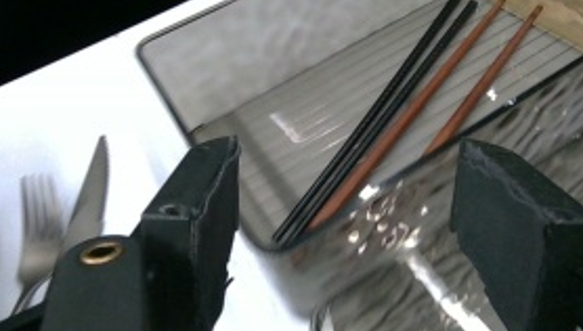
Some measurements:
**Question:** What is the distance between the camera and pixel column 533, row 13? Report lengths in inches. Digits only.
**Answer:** 12.0

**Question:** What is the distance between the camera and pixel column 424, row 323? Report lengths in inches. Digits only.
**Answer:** 8.1

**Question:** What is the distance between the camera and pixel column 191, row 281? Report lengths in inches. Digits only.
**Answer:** 2.7

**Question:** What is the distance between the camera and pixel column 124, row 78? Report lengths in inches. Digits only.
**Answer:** 13.9

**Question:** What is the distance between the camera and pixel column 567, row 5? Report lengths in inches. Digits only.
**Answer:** 11.4

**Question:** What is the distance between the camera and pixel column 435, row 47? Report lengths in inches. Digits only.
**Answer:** 12.0

